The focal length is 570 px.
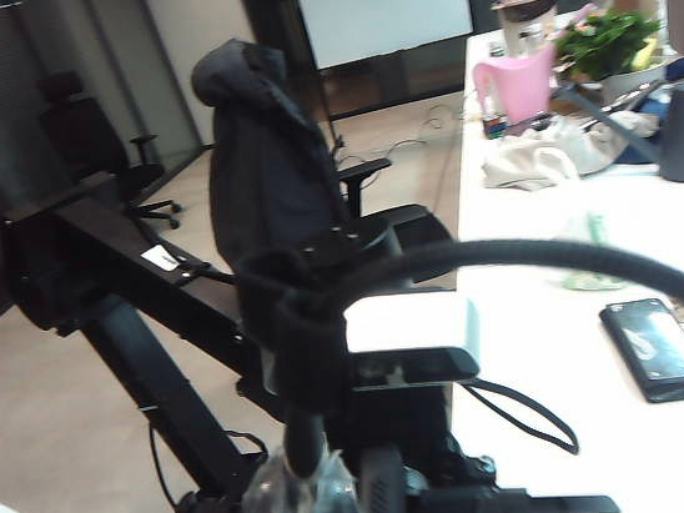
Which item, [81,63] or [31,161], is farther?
[81,63]

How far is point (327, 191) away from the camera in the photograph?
5.216 ft

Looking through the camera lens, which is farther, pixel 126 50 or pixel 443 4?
pixel 126 50

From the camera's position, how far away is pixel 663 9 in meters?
1.95

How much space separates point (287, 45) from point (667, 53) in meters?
3.49

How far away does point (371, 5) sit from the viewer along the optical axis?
12.419ft

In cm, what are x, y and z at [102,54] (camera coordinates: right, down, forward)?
(-184.4, -156.2, 443.3)

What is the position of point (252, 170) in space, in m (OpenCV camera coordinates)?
(-0.251, -0.242, 1.599)

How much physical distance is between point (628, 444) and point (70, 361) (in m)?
2.71

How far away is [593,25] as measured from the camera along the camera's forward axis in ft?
4.58

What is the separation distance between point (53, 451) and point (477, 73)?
201.3cm

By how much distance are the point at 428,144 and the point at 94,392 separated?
2.75 metres

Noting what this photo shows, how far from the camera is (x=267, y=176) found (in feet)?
5.15

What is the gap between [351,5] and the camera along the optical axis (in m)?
3.81

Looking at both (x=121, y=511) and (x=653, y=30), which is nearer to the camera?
(x=653, y=30)

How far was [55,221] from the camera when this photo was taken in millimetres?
424

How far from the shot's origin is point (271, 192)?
62.18 inches

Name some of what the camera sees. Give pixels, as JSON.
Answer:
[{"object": "black cable", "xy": [549, 256]}]
